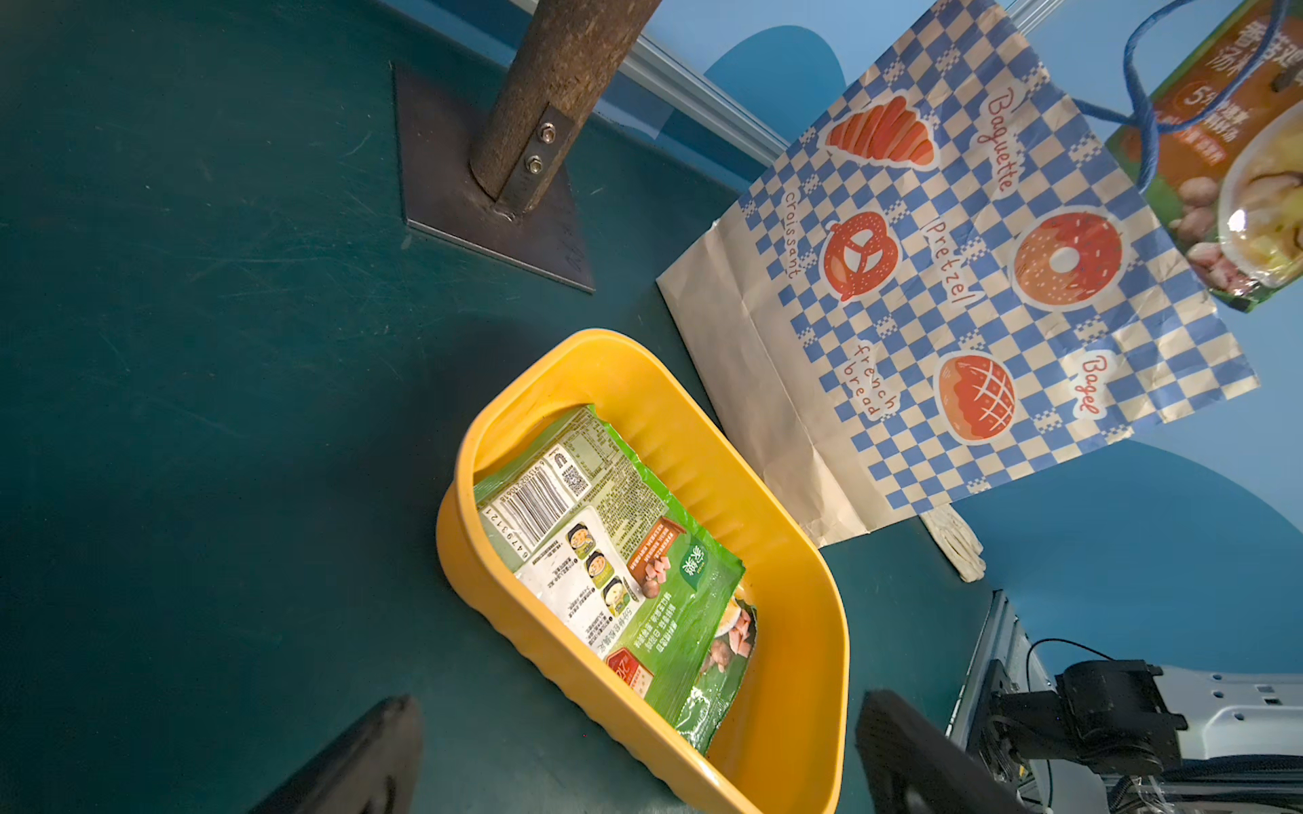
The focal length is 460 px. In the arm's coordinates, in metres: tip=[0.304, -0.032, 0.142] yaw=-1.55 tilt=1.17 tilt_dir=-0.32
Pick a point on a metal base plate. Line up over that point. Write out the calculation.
Metal base plate: at (536, 241)
Spot straight below the gripper: (442, 724)
Offset right in the picture: about -0.003 m
Offset up in the picture: about 0.276 m
Picture right, in the arm's axes = (cos(yaw), sin(yaw)) = (cos(-1.55), sin(-1.55)) = (0.021, -1.000)
Picture up, in the arm's axes = (-sin(yaw), cos(yaw)) = (1.000, 0.021)
Move = offset right * picture right + offset up * picture up = -0.003 * (0.021, -1.000) + 0.276 * (1.000, 0.021) = (0.276, 0.009) m
Goal = tip + move = (0.304, -0.032) + (0.276, 0.009) = (0.580, -0.023) m
Length of the move = sqrt(0.276^2 + 0.009^2) = 0.276 m
Lined up before moving (within 0.02 m)? 0.276 >= 0.02, so no
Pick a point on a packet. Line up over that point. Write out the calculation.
Packet: at (590, 530)
Spot straight below the gripper: (442, 724)
Offset right in the picture: about 0.053 m
Offset up in the picture: about 0.084 m
Picture right, in the arm's axes = (cos(yaw), sin(yaw)) = (cos(-1.55), sin(-1.55)) = (0.021, -1.000)
Picture up, in the arm's axes = (-sin(yaw), cos(yaw)) = (1.000, 0.021)
Move = offset right * picture right + offset up * picture up = 0.053 * (0.021, -1.000) + 0.084 * (1.000, 0.021) = (0.085, -0.051) m
Goal = tip + move = (0.304, -0.032) + (0.085, -0.051) = (0.389, -0.083) m
Length of the move = sqrt(0.085^2 + (-0.051)^2) = 0.099 m
Lined up before moving (within 0.02 m)? 0.099 >= 0.02, so no
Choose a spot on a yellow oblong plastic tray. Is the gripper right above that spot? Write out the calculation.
Yellow oblong plastic tray: at (771, 770)
Spot straight below the gripper: (442, 724)
Offset right in the picture: about 0.167 m
Offset up in the picture: about -0.016 m
Picture right, in the arm's axes = (cos(yaw), sin(yaw)) = (cos(-1.55), sin(-1.55)) = (0.021, -1.000)
Picture up, in the arm's axes = (-sin(yaw), cos(yaw)) = (1.000, 0.021)
Move = offset right * picture right + offset up * picture up = 0.167 * (0.021, -1.000) + (-0.016) * (1.000, 0.021) = (-0.012, -0.167) m
Goal = tip + move = (0.304, -0.032) + (-0.012, -0.167) = (0.292, -0.199) m
Length of the move = sqrt((-0.012)^2 + (-0.167)^2) = 0.167 m
Lined up (within 0.02 m)? 0.167 >= 0.02, so no
